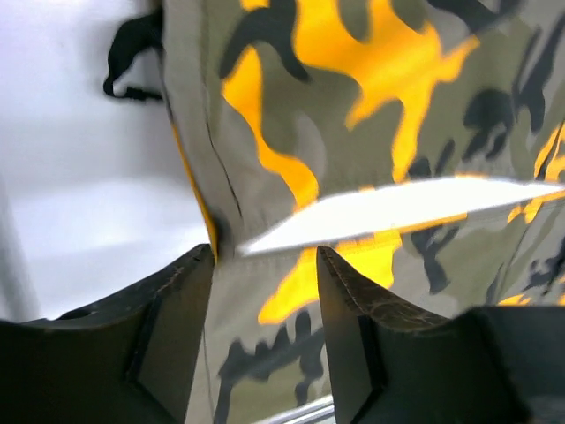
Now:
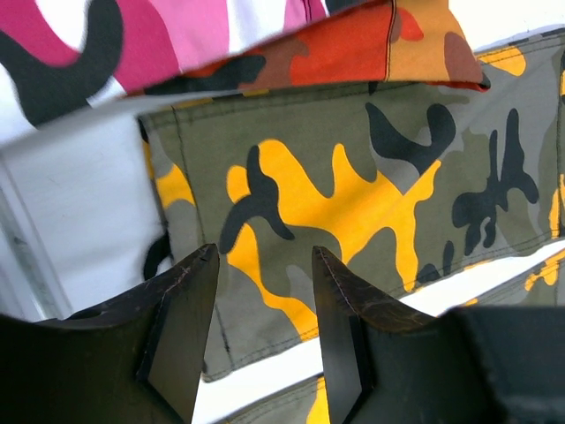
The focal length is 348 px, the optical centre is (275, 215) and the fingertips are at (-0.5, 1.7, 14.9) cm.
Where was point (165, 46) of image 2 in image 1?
out of view
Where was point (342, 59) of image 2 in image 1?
out of view
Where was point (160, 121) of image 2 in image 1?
out of view
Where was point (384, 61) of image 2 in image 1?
out of view
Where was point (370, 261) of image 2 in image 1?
[370, 134]
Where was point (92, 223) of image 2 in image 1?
out of view
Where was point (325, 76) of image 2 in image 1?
out of view
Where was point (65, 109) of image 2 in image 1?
out of view
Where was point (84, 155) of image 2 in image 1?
out of view
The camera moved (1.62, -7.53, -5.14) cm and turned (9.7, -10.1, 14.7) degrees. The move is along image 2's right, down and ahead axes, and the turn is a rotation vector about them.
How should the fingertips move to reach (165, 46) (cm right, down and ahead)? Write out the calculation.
Same point in image 1: out of view, so can't triangulate
Estimated depth ~ 14.5 cm
Right of the camera = (x - centre x) * depth / focal length = (165 - 275) * 14.5 / 348 = -4.6 cm
Down from the camera = (y - centre y) * depth / focal length = (46 - 215) * 14.5 / 348 = -7.0 cm
Offset = (right, down, depth) - fingertips = (-4.6, -7.0, 14.5) - (-0.5, 1.7, 14.9) = (-4.1, -8.7, -0.4) cm
Between the fingers? no
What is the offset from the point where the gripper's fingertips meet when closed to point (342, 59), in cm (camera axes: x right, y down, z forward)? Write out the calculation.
Same point in image 1: out of view, so can't triangulate
Estimated depth ~ 19.6 cm
Right of the camera = (x - centre x) * depth / focal length = (342 - 275) * 19.6 / 348 = 3.8 cm
Down from the camera = (y - centre y) * depth / focal length = (59 - 215) * 19.6 / 348 = -8.8 cm
Offset = (right, down, depth) - fingertips = (3.8, -8.8, 19.6) - (-0.5, 1.7, 14.9) = (4.3, -10.5, 4.7) cm
Between the fingers? no
